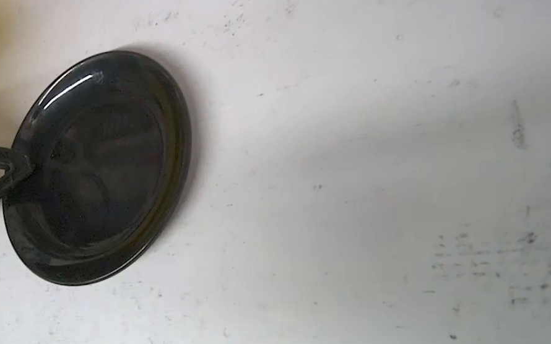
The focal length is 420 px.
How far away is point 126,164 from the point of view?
260 millimetres

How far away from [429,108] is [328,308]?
101mm

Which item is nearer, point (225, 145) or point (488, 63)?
point (488, 63)

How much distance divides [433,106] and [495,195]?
0.153 feet

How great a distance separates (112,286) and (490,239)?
0.190 metres

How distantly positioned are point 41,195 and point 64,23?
14.4 cm

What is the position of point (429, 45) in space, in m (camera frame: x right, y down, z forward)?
(0.070, -0.057, 0.239)

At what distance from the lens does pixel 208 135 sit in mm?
254

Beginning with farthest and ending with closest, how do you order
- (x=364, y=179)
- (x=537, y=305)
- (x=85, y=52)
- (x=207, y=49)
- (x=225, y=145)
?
(x=85, y=52)
(x=207, y=49)
(x=225, y=145)
(x=364, y=179)
(x=537, y=305)

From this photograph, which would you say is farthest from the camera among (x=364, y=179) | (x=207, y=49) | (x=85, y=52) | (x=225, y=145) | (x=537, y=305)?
(x=85, y=52)

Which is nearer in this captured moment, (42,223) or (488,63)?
(488,63)

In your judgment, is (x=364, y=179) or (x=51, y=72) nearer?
(x=364, y=179)

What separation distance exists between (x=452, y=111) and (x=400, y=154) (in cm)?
2.8

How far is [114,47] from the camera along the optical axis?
299 millimetres

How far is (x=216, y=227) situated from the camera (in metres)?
0.233

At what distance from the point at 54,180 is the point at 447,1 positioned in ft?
0.821

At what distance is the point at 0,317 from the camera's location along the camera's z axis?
249mm

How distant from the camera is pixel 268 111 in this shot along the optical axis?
0.818ft

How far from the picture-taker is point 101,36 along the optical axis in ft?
1.005

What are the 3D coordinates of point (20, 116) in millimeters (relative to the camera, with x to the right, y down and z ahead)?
(-207, -45, 305)

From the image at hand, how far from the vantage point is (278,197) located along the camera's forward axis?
0.756 ft

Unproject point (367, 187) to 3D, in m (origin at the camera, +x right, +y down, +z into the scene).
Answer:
(0.041, 0.008, 0.222)

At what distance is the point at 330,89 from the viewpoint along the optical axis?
0.801 ft
